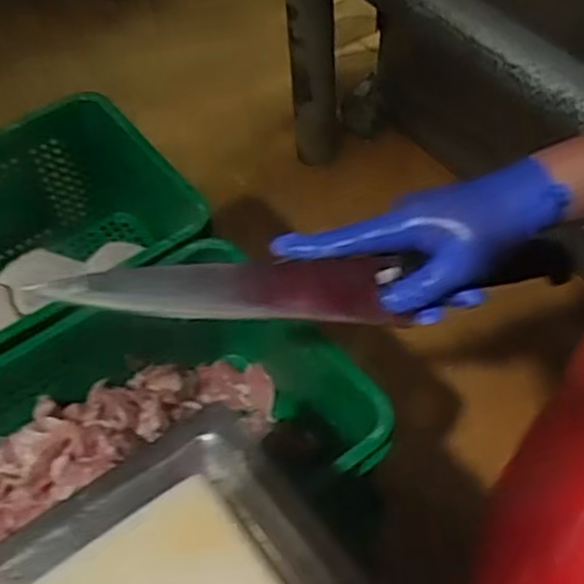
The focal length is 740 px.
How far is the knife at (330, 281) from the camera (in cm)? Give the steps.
Edges: (26, 291), (568, 253)
True span across the view ≈ 36.1 cm
Span in the image = √((568 - 26)² + (291 - 253)²) = 543 px
Distance = focal length · true span / span in the image = 740 · 36.1 / 543 = 49.2 cm
